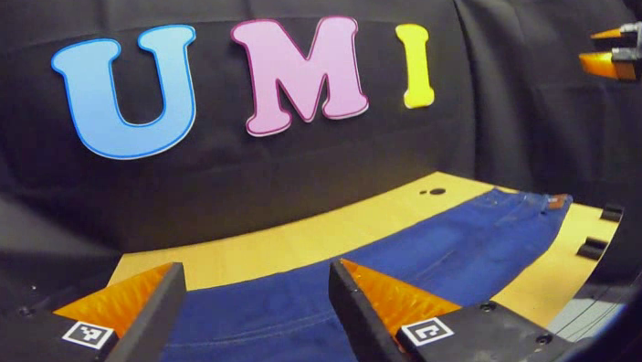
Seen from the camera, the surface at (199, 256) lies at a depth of 71.0 centimeters.
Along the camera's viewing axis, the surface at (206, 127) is 62.3 centimeters out.
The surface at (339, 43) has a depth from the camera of 69.3 centimeters.
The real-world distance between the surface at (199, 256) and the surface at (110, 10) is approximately 72.8 centimeters.
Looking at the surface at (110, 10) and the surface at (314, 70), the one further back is the surface at (314, 70).
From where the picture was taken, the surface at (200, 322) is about 47.4 centimeters away.
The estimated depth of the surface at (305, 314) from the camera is 50.2 centimeters.
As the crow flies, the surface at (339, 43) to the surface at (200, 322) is 80.6 centimeters.
